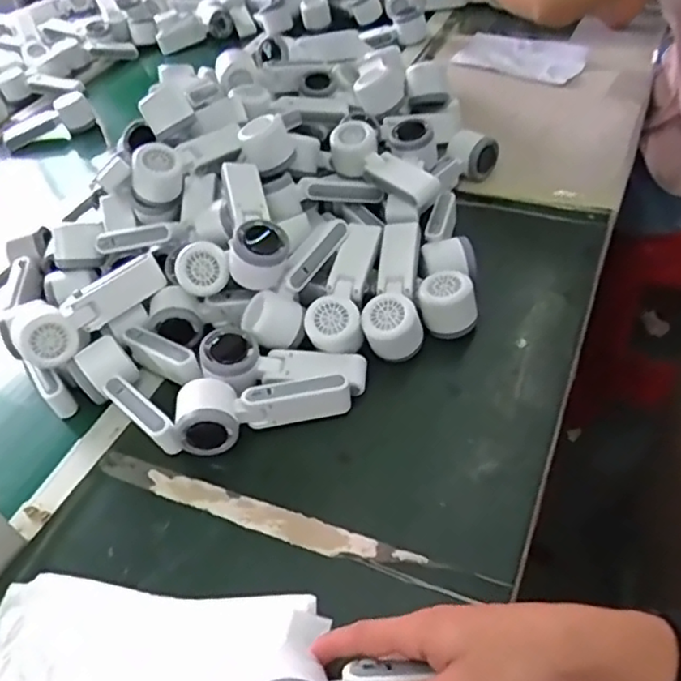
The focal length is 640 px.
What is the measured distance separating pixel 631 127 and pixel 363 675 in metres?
0.849

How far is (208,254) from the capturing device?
0.692m

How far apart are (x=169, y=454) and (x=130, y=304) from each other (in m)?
0.185

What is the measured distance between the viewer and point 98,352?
675 mm

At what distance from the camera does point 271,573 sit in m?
0.529

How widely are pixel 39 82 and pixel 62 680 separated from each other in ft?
4.014

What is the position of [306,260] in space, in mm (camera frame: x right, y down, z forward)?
(-37, -86, 694)

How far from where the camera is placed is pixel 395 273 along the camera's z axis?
2.299ft

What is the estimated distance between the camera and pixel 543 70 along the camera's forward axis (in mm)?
1105

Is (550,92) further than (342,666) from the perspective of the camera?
Yes

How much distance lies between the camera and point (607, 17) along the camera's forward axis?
43.05 inches

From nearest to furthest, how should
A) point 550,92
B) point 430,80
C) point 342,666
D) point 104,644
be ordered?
point 342,666
point 104,644
point 430,80
point 550,92

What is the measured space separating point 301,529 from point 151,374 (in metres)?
0.262

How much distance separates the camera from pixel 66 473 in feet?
2.077

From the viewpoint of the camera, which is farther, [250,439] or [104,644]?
[250,439]

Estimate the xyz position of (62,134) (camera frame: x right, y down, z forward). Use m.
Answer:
(-0.523, -0.386, 1.216)

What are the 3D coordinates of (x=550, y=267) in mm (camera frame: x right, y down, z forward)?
(256, -89, 779)

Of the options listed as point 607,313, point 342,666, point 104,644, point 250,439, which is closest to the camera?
point 342,666

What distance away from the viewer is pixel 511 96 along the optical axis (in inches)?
40.21

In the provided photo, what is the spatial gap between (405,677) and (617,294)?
105.4 cm

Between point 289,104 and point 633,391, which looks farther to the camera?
point 633,391

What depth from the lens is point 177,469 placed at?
24.27 inches

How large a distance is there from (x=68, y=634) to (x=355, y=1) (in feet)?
4.195
